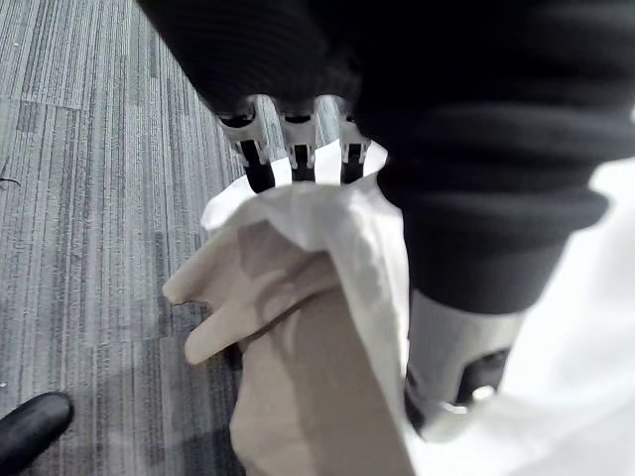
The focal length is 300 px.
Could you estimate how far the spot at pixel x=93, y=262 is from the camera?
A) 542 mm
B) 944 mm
A) 542 mm
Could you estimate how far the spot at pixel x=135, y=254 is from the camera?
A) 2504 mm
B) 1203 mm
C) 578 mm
C) 578 mm
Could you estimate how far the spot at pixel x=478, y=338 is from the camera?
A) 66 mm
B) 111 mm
A) 66 mm
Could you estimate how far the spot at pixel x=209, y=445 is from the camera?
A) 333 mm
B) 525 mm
B) 525 mm
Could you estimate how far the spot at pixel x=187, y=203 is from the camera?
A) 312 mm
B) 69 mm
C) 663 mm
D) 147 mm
C) 663 mm
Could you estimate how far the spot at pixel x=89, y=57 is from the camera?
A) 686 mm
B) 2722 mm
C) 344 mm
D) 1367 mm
A) 686 mm
